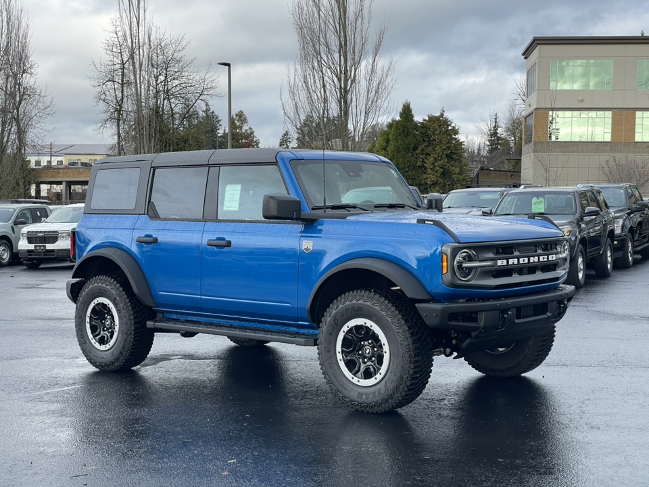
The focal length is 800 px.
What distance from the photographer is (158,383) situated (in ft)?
23.8

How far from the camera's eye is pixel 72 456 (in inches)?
201

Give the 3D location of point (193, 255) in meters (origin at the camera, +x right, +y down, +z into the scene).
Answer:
(-1.16, 0.10, 7.11)

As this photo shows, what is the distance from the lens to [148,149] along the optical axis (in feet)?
126

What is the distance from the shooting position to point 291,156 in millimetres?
6914

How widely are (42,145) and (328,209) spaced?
40.3 meters

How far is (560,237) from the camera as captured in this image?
664cm

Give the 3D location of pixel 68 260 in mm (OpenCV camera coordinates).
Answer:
(-7519, 507, 23609)

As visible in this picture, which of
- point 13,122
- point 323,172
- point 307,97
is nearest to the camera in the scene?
point 323,172

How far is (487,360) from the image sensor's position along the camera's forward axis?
7.32 meters

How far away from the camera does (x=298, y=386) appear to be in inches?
277

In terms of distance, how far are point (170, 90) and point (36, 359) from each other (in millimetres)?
40829

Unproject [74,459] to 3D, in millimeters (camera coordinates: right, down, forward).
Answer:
(-1574, 1361, 5062)

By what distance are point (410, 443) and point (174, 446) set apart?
1.57m

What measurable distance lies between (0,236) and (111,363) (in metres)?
16.6

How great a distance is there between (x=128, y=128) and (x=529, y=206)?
89.8 ft

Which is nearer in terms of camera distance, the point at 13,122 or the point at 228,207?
the point at 228,207

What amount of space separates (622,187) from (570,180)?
4485 cm

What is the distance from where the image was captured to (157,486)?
4551 millimetres

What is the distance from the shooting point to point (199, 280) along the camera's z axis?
7.08m

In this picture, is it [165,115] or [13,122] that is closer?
[13,122]

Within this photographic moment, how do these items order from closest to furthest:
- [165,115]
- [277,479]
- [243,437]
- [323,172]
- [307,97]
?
1. [277,479]
2. [243,437]
3. [323,172]
4. [307,97]
5. [165,115]

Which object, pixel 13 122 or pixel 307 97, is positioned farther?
pixel 13 122
